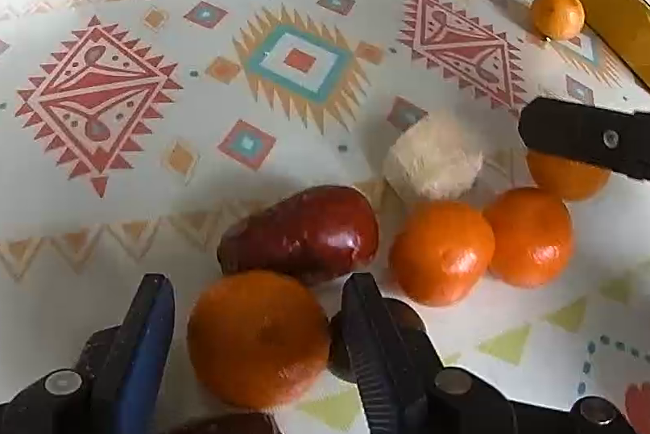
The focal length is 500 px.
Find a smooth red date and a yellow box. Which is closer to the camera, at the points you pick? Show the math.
Smooth red date: pixel (301, 235), depth ≈ 13.6 cm
Yellow box: pixel (607, 18), depth ≈ 25.4 cm
Comparison: 13.6 < 25.4
Closer to the camera: smooth red date
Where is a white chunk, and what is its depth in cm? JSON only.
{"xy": [434, 153], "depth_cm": 15.2}
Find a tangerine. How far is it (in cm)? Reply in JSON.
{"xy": [256, 340], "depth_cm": 11.0}
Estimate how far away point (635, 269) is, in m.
0.158
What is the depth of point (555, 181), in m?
0.152
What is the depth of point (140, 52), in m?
0.223
